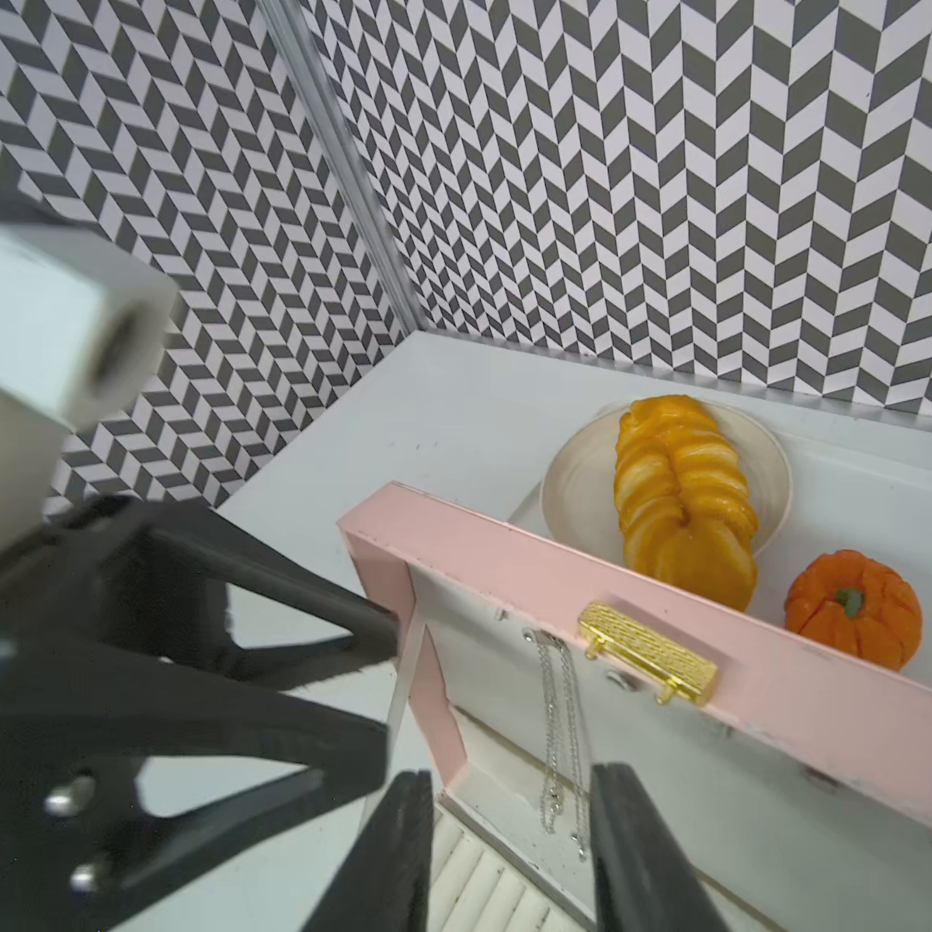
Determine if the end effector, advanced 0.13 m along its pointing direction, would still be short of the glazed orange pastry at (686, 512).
yep
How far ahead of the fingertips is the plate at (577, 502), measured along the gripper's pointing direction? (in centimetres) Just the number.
35.1
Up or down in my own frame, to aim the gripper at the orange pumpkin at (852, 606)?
down
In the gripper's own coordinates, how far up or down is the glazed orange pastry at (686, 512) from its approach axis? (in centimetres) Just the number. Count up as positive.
-9.4
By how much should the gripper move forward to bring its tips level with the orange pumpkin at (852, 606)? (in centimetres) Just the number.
18.2
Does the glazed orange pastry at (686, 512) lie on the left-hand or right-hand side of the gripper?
right
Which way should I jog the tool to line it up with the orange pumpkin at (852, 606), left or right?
right
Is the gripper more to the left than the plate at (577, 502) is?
yep
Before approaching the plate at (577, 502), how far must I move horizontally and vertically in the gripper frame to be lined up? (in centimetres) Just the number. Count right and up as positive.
8.7, -13.4
